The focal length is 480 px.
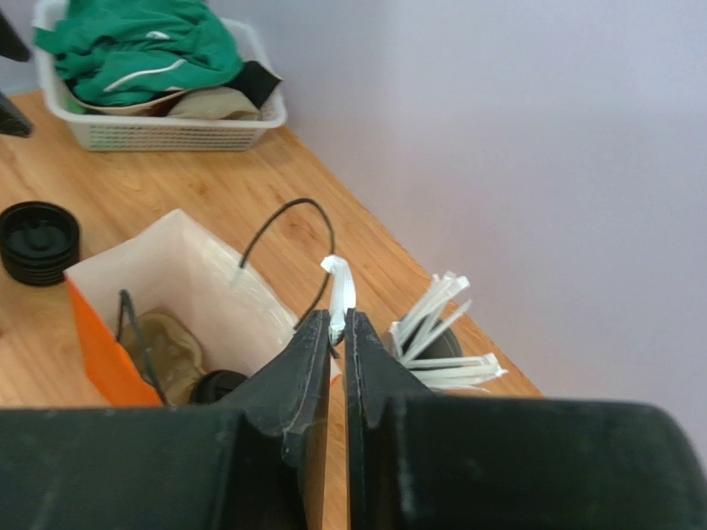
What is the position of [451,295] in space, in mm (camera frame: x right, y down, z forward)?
(119, 37, 583)

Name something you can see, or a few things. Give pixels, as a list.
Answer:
- straw [342, 290]

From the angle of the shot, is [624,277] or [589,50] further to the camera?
[624,277]

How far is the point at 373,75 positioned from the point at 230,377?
0.513 m

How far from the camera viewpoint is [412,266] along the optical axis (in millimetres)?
872

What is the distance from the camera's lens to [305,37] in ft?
2.627

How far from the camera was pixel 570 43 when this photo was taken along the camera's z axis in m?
0.563

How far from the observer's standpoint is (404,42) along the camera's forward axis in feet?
2.271

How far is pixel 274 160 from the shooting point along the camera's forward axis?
2.846 feet

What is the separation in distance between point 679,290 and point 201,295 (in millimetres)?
589

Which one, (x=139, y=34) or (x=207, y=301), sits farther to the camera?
(x=139, y=34)

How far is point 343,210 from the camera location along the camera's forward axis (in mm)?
873

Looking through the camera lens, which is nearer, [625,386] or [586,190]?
[586,190]

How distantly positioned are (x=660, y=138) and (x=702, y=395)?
0.365 metres

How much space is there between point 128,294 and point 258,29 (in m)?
0.612

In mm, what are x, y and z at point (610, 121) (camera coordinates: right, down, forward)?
(308, -172, 576)

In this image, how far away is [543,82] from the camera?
60.1cm

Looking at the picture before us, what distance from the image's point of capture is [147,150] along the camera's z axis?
30.01 inches
